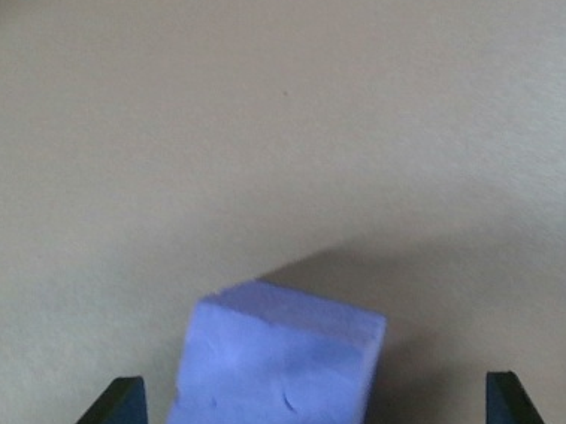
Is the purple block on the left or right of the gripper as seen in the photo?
left

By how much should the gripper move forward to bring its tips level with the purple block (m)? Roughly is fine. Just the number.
0.02

